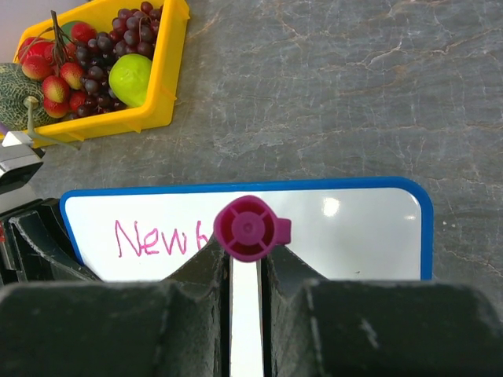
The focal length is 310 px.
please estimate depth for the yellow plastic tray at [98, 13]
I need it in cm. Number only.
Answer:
53.1
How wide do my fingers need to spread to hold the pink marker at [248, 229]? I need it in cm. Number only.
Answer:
1.7
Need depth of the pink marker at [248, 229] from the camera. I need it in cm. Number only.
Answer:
8.3
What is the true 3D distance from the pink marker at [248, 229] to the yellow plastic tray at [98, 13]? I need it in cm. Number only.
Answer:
60.9
